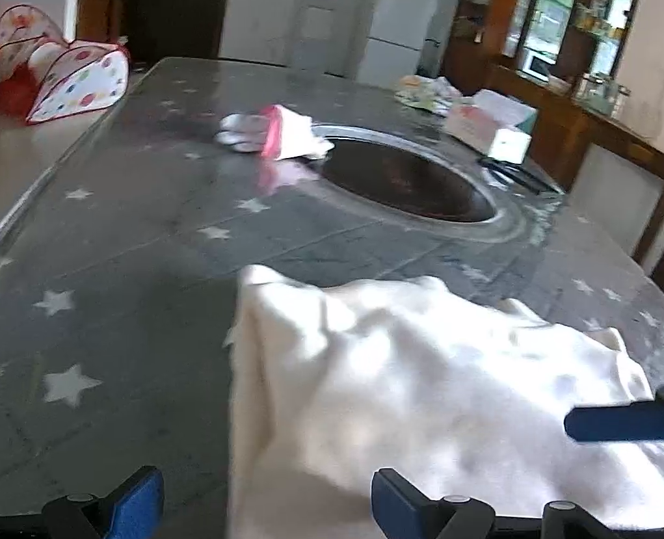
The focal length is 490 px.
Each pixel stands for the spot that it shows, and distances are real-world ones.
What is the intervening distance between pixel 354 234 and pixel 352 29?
4267 millimetres

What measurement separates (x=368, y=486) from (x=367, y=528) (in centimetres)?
1.6

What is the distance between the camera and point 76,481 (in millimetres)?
155

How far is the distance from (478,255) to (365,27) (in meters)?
4.009

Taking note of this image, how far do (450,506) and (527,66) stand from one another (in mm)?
4537

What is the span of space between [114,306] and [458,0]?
4.862 metres

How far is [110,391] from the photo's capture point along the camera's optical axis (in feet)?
0.647

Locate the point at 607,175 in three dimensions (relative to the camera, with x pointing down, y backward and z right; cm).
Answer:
(-58.9, -238.4, 155.7)

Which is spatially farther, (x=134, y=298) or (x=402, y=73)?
(x=402, y=73)

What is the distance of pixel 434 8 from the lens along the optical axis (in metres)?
3.712

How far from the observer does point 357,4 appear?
3.935m

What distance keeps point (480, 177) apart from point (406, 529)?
23.81 inches

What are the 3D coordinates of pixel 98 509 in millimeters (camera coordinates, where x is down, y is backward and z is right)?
(52, -88, -51)

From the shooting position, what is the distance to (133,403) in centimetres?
19.5

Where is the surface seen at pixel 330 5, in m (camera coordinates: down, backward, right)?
(-2.420, -3.936, 0.063)

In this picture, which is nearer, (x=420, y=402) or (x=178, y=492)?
(x=178, y=492)

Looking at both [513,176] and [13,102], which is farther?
[13,102]

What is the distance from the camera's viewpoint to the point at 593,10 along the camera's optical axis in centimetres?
256.3

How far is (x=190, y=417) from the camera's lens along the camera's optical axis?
19.8 centimetres

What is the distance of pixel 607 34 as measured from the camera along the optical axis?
2507 millimetres

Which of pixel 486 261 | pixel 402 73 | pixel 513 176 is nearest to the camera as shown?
pixel 486 261

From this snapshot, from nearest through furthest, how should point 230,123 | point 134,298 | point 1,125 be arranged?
1. point 134,298
2. point 230,123
3. point 1,125

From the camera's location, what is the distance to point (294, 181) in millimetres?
451
